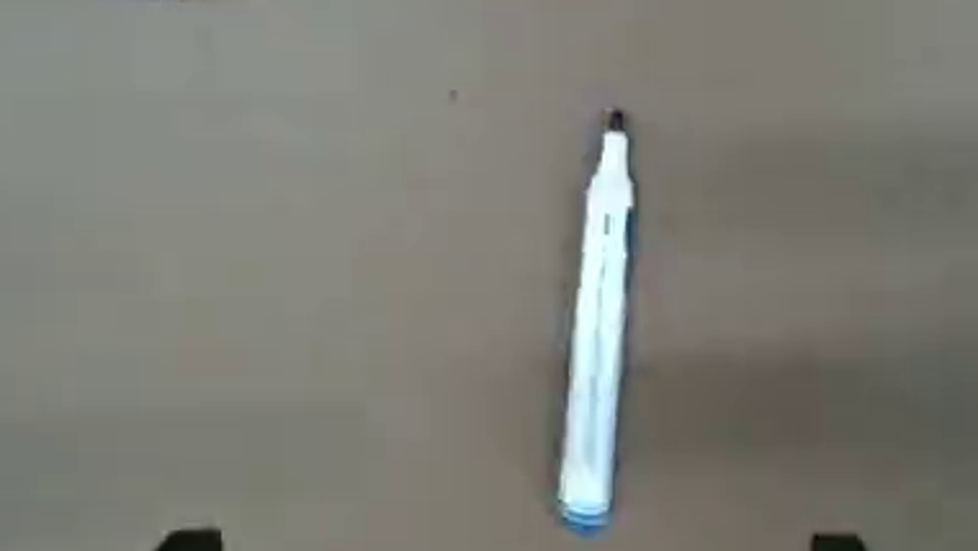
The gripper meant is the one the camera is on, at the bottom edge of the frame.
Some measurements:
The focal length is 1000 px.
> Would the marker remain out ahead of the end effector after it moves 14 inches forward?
no
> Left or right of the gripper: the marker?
right
